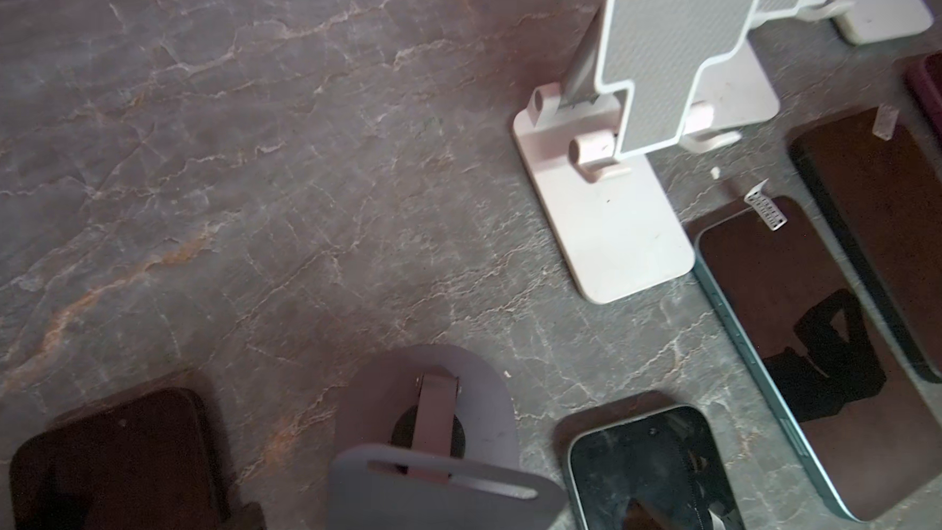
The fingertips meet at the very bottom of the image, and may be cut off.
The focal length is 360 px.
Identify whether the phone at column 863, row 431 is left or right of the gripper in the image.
Right
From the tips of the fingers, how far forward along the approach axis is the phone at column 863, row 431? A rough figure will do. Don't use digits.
Seven centimetres
